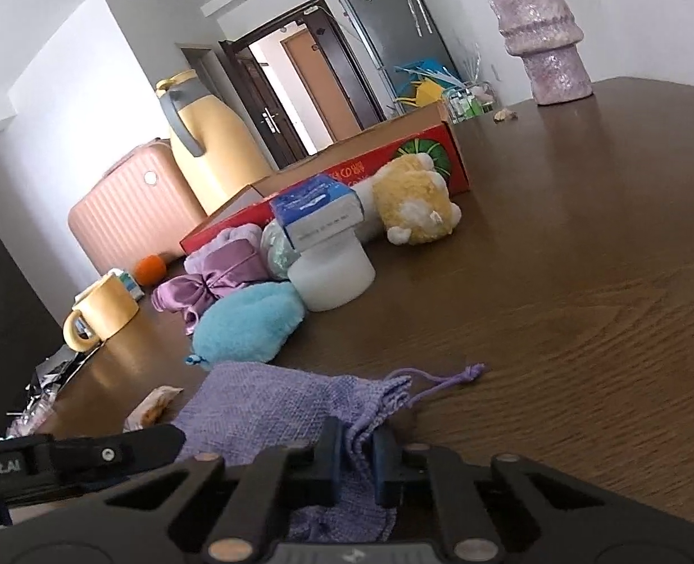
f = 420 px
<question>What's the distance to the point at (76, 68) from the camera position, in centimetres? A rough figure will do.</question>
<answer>The point at (76, 68) sits about 248 centimetres away.</answer>
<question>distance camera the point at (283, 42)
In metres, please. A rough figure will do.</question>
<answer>About 4.44 metres from the camera.</answer>
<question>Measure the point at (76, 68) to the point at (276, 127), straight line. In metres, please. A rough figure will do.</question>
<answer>Somewhere around 2.32 metres.</answer>
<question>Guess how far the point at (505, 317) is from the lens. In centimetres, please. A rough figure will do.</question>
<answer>Roughly 20 centimetres.</answer>
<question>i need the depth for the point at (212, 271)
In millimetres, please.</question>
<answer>I'd say 373 millimetres.</answer>
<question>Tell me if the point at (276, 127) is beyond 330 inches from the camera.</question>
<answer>no</answer>
